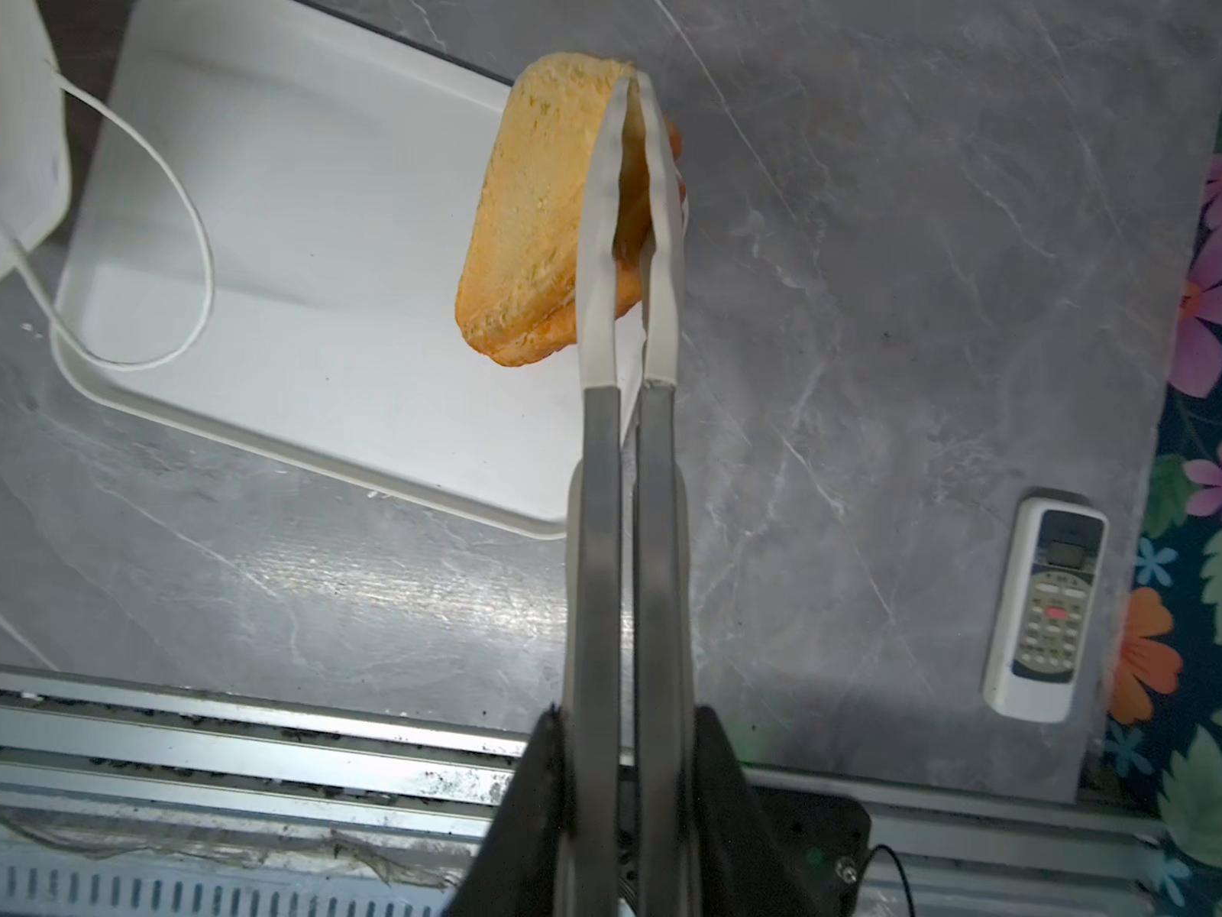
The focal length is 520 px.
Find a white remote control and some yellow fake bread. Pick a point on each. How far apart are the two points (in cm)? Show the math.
White remote control: at (1033, 663), depth ~ 32.8 cm
Yellow fake bread: at (519, 278), depth ~ 16.5 cm
Difference across the image ~ 34.5 cm
Depth difference = 32.8 - 16.5 = 16.3 cm
Total distance = sqrt(difference across the image**2 + depth difference**2) = sqrt(34.5**2 + 16.3**2) = 38.2 cm
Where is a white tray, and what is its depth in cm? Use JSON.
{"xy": [325, 135], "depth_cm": 28.5}
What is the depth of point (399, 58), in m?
0.285
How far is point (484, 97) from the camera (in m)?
0.291
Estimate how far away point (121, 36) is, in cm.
27.5
